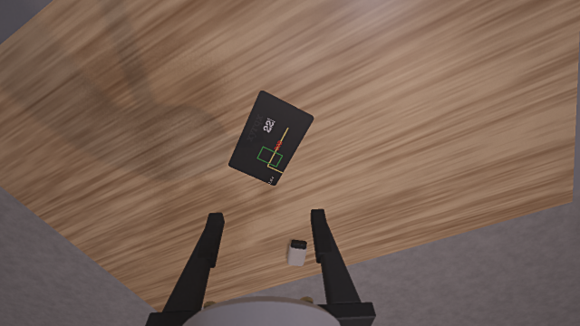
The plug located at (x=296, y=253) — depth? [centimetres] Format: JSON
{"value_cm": 29.2}

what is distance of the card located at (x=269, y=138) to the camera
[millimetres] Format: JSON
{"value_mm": 230}

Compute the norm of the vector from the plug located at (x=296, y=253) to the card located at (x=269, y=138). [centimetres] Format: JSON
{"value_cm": 14.8}

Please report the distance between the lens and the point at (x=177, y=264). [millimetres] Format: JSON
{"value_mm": 326}

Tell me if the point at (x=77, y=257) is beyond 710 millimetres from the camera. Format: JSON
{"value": true}

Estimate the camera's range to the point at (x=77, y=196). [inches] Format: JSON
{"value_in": 10.9}

